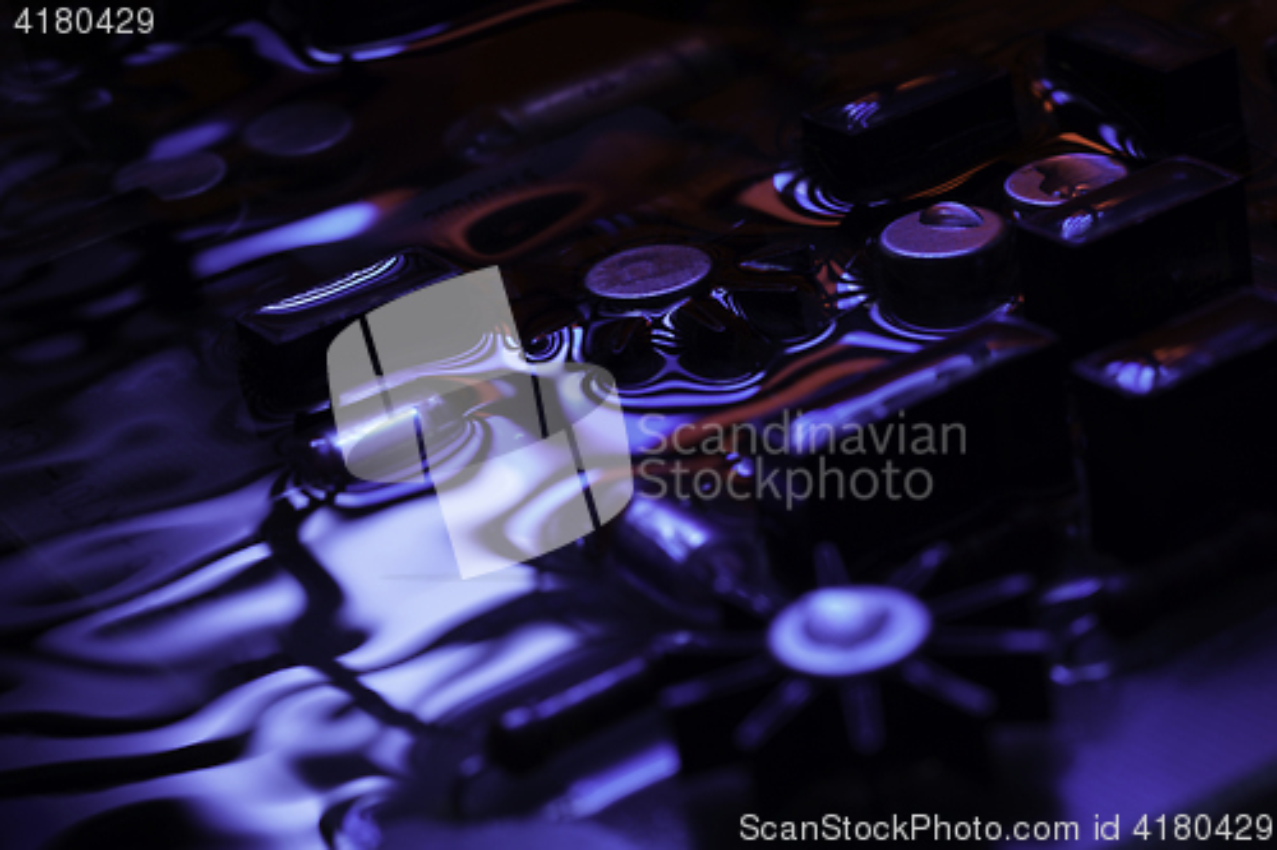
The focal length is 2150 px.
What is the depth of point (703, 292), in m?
0.145
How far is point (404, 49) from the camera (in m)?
0.167
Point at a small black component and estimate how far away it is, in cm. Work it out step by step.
Pixel: (1135, 251)
Endpoints: (1025, 297), (1245, 208)
Apparent span = sqrt((1245 - 1025)^2 + (297 - 208)^2) = 237 px
Real span: about 1.4 cm
Depth = focal length * real span / apparent span = 2150 * 1.4 / 237 = 12.7 cm
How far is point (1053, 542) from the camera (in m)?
0.117
